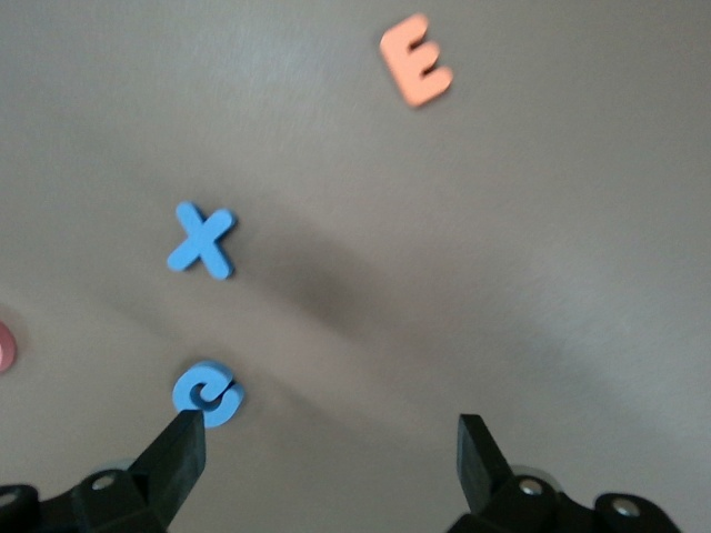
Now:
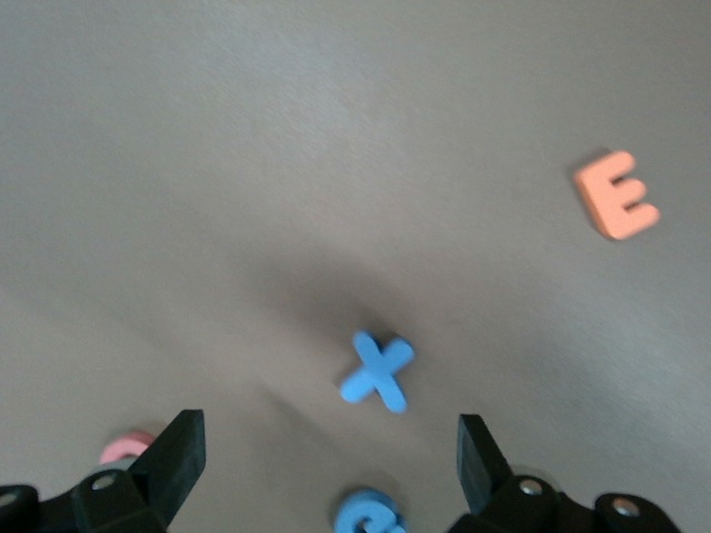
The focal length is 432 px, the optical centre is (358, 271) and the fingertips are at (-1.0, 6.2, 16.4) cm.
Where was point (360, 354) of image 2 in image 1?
[183, 224]
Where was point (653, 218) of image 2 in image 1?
[446, 83]
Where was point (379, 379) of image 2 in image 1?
[202, 247]
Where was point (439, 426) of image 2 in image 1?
[265, 293]
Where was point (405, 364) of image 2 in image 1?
[227, 231]
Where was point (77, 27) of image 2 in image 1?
out of view
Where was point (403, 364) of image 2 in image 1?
[225, 231]
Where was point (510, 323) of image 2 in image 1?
[327, 191]
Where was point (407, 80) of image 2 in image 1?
out of view
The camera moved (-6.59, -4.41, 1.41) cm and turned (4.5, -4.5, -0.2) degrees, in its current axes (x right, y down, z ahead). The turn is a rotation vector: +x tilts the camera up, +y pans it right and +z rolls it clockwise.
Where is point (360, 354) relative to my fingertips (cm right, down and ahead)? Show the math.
Match in image 1: (183, 224)
Lens distortion: small
With the camera's turn undone = (183, 224) rotated by (-4.5, 4.5, 0.2) degrees = (222, 258)
Shift in x = 222 - 360 = -138 px
Pixels from centre = 222 - 358 = -136 px
Depth = (focal length · move right - pixels from centre · move ahead) / shift = (432 · (-6.59) - (-136) · 1.41) / (-138) = (-2846.88 - (-191.76)) / (-138) = -2655.12 / (-138) = 19.2 cm
Right of the camera = (x - centre x) · depth / focal length = (360 - 358) · 19.2 / 432 = 0.1 cm
Down from the camera = (y - centre y) · depth / focal length = (354 - 271) · 19.2 / 432 = 3.7 cm
Offset = (right, down, depth) - fingertips = (0.1, 3.7, 19.2) - (-1.0, 6.2, 16.4) = (1.1, -2.5, 2.8) cm
Would closing now pinch that exact spot? no
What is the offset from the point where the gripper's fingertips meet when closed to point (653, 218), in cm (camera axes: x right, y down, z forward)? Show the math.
Match in image 1: (446, 83)
Lens distortion: small
With the camera's turn undone = (446, 83) rotated by (-4.5, 4.5, 0.2) degrees = (479, 119)
Shift in x = 479 - 653 = -174 px
Pixels from centre = 479 - 358 = 121 px
Depth = (focal length · move right - pixels from centre · move ahead) / shift = (432 · (-6.59) - 121 · 1.41) / (-174) = (-2846.88 - 170.61) / (-174) = -3017.49 / (-174) = 17.3 cm
Right of the camera = (x - centre x) · depth / focal length = (653 - 358) · 17.3 / 432 = 11.8 cm
Down from the camera = (y - centre y) · depth / focal length = (218 - 271) · 17.3 / 432 = -2.1 cm
Offset = (right, down, depth) - fingertips = (11.8, -2.1, 17.3) - (-1.0, 6.2, 16.4) = (12.8, -8.3, 0.9) cm
Would closing now pinch that exact spot? no
